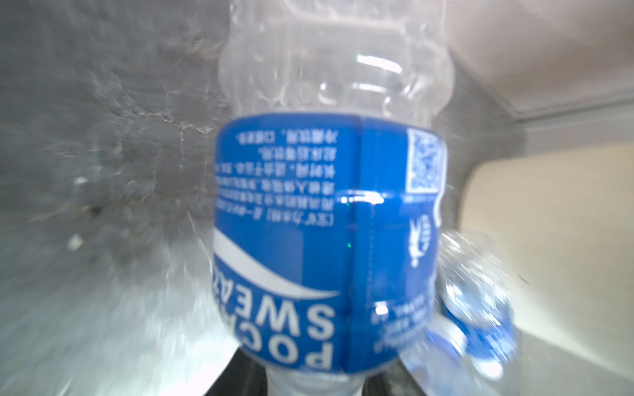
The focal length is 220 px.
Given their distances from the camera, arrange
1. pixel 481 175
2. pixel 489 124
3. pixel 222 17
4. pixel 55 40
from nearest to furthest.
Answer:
pixel 55 40 → pixel 222 17 → pixel 481 175 → pixel 489 124

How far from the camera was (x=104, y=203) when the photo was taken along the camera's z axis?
0.099 meters

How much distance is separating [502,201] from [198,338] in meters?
0.329

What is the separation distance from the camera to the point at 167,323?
113mm

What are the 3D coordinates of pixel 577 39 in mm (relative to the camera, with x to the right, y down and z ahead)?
(360, -190, 305)

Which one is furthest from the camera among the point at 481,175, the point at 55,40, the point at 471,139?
the point at 471,139

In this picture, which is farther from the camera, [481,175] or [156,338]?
[481,175]

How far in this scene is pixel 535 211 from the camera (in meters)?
0.240

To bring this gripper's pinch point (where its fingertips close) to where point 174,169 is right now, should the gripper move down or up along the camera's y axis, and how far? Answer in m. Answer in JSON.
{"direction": "up", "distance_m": 0.059}

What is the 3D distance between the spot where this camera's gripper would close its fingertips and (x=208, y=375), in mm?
82

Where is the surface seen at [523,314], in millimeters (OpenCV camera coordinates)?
(245, 141, 262)

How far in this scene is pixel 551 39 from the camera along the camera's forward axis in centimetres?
30.7

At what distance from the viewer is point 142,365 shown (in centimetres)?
10.7

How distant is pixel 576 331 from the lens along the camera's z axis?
225 millimetres

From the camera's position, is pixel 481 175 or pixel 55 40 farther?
pixel 481 175

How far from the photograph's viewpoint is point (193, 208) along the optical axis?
0.119 meters

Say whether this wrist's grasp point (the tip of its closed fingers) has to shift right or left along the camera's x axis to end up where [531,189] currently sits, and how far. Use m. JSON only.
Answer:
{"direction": "right", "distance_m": 0.244}

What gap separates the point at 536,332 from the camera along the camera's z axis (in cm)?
27.3

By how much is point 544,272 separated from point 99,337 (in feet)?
1.166

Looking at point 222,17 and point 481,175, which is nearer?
point 222,17

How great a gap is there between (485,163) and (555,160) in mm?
75

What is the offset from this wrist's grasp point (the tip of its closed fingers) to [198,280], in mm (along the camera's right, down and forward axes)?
(-64, -3, 27)

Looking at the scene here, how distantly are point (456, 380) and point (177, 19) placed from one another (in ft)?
1.057

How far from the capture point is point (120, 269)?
0.335 ft

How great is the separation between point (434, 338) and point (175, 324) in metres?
0.215

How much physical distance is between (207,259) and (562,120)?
0.730 metres

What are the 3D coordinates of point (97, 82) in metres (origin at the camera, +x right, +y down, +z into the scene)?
(-0.097, -0.043, 0.098)
